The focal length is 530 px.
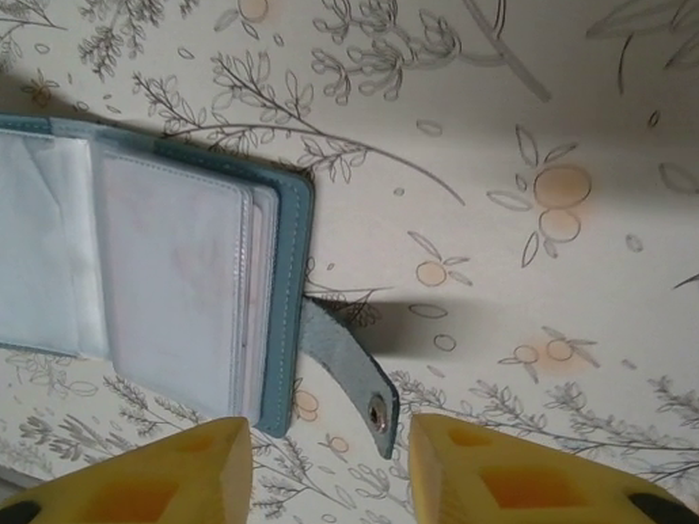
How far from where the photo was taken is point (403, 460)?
0.617ft

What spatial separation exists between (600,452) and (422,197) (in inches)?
3.55

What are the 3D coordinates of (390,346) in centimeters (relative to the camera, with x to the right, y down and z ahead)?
(1.3, 2.7, 17.0)

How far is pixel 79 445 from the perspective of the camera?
27.3cm

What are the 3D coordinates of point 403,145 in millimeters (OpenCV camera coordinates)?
(14, -31, 141)

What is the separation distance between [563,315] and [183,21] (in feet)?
0.445

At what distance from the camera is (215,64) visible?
152 mm

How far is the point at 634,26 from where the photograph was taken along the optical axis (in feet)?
0.366

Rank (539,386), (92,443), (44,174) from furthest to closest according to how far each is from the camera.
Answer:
(92,443) → (44,174) → (539,386)

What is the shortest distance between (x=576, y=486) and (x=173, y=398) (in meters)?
0.169

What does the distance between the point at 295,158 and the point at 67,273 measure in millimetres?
109

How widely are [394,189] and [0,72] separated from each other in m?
0.155

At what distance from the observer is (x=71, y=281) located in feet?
0.656

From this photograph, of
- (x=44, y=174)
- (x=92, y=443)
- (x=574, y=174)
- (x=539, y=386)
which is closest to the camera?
(x=574, y=174)

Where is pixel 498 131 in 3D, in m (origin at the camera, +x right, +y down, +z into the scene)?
(0.037, -0.032, 0.131)

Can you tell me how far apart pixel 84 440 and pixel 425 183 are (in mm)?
229

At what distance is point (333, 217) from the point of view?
158 millimetres

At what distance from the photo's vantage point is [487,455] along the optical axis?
7.6cm

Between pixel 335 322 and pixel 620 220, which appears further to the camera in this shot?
pixel 335 322

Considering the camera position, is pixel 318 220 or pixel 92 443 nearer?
pixel 318 220

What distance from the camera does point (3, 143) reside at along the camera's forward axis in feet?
0.570

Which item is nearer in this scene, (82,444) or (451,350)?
(451,350)

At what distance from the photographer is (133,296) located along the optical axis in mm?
190
